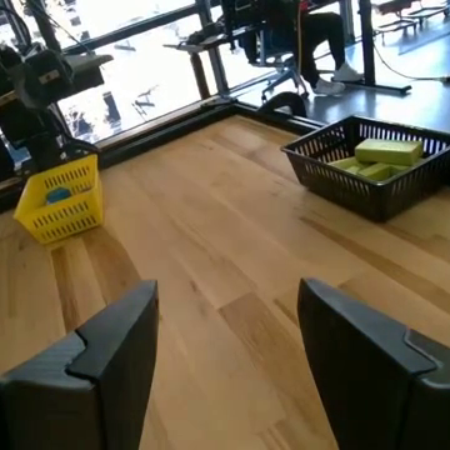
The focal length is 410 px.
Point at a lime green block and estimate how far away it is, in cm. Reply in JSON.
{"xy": [391, 151], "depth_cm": 41.9}
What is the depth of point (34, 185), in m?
0.620
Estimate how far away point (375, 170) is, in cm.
42.1
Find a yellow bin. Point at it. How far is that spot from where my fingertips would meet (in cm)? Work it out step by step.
Where the fingertips would meet: pixel (236, 295), depth: about 10.9 cm
Yellow bin: pixel (55, 220), depth: about 53.7 cm
Ahead = object depth - fingertip depth = 53.7 - 10.9 = 42.8 cm
Right of the fingertips: about -19.7 cm
Down from the fingertips: about -2.6 cm
Total distance = sqrt(ahead^2 + right^2 + down^2) = sqrt(42.8^2 + (-19.7)^2 + (-2.6)^2) = 47.2 cm
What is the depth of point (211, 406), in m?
0.280
